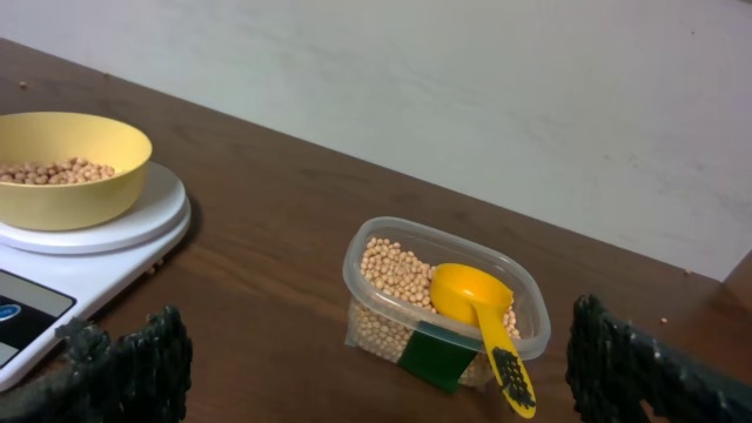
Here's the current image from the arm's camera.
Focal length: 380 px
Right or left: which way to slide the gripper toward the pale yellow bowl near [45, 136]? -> Confirmed: left.
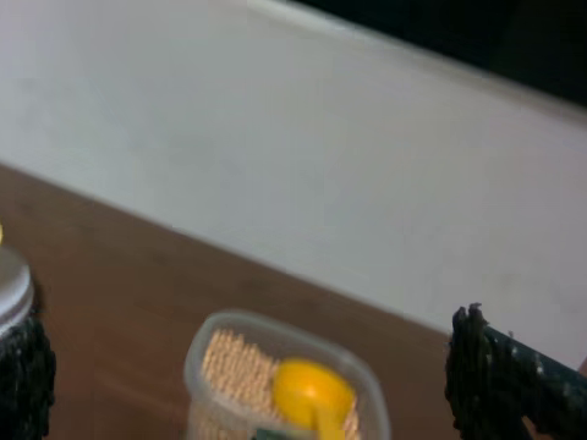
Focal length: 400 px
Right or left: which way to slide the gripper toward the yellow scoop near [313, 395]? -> Confirmed: right.
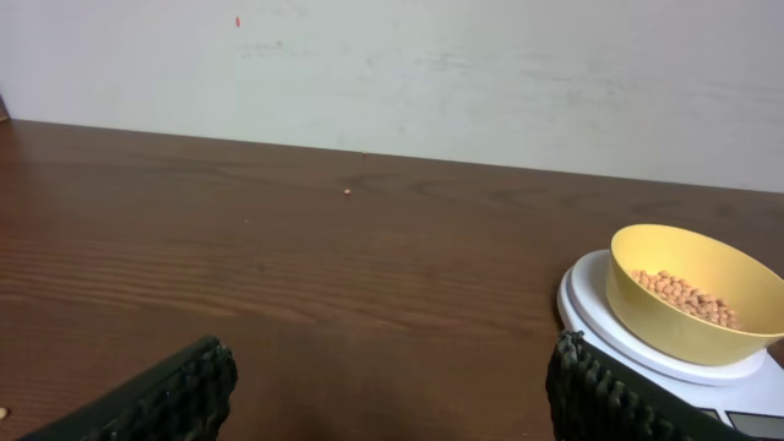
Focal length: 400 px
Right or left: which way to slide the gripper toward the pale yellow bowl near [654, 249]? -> Confirmed: right.
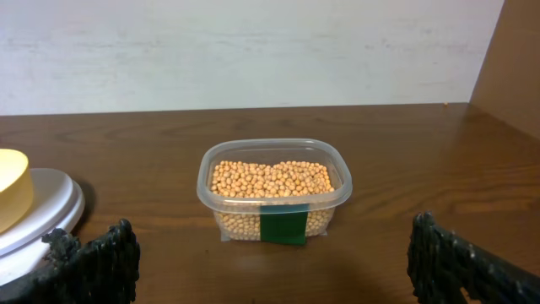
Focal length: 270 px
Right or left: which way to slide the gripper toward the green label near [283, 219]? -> Confirmed: right.
